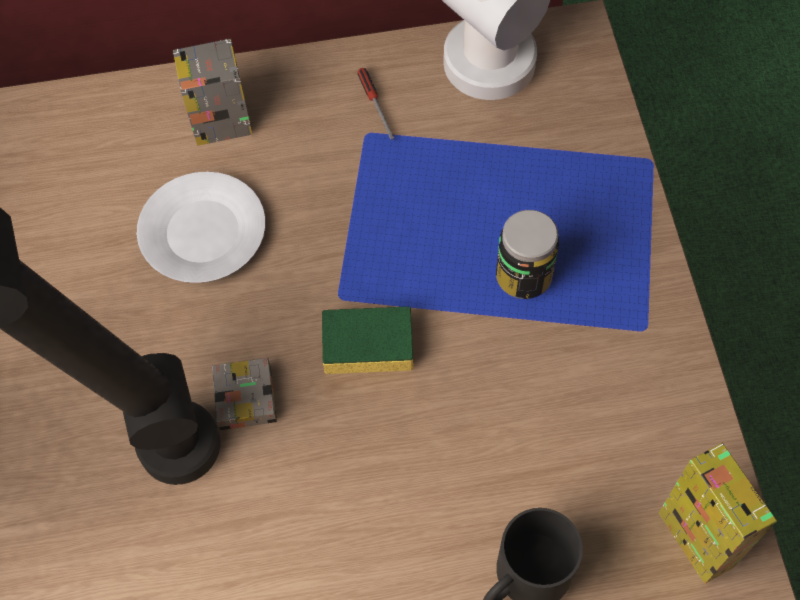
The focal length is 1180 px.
From where the picture was taken, pixel (x=105, y=361) is about 1.10 m away.
From the lens, the mug at (x=537, y=557) is about 1.32 m away.
From the camera, pixel (x=585, y=74) is more distant than the sponge at (x=367, y=340) by 0.22 m.
